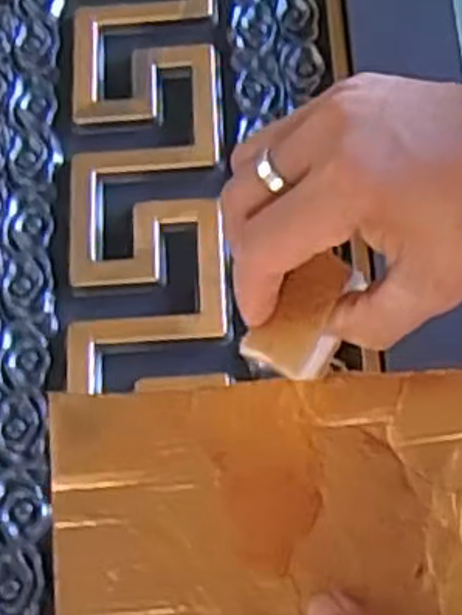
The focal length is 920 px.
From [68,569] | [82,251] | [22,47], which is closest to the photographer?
[68,569]

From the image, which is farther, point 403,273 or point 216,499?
point 216,499

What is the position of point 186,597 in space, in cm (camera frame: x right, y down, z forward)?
(-1.6, 10.3, 32.7)

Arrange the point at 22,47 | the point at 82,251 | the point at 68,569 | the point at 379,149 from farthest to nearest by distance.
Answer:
the point at 22,47 → the point at 82,251 → the point at 68,569 → the point at 379,149

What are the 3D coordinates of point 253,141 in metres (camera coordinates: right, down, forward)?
(0.008, -0.056, 0.315)

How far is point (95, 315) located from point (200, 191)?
0.335ft

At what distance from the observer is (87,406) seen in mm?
344

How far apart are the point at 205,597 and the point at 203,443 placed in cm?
5.6

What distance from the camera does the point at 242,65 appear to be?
605 millimetres

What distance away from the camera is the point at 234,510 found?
340 millimetres

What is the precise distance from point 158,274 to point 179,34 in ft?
0.560

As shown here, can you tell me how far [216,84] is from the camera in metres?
0.602

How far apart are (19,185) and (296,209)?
1.121 feet

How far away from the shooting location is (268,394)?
357 mm

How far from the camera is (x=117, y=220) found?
1.880 feet

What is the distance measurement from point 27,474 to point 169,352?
0.105 metres

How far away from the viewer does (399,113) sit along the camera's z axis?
283 millimetres

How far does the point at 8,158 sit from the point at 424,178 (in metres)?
0.375

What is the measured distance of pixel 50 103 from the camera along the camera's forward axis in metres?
0.603

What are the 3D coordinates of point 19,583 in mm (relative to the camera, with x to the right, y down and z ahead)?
(-113, 148, 493)

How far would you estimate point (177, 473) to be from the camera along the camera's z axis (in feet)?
1.127

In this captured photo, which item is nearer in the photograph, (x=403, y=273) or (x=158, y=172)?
(x=403, y=273)

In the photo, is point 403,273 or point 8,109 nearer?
point 403,273
